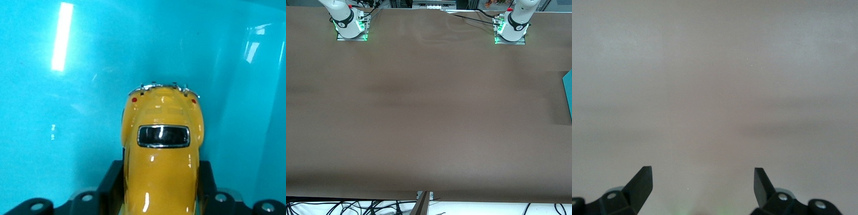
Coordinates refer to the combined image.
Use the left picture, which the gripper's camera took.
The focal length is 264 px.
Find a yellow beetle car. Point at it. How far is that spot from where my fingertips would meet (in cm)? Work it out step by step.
Where the fingertips would meet: pixel (160, 175), depth ≈ 16.4 cm
Yellow beetle car: pixel (159, 171), depth ≈ 12.9 cm
Ahead = object depth - fingertip depth = 12.9 - 16.4 = -3.5 cm
Right of the fingertips ≈ 0.2 cm
Down from the fingertips ≈ -1.5 cm
Total distance = sqrt(ahead^2 + right^2 + down^2) = sqrt((-3.5)^2 + 0.2^2 + (-1.5)^2) = 3.8 cm
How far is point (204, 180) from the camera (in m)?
0.136
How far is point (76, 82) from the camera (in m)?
0.170
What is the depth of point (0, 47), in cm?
16.1
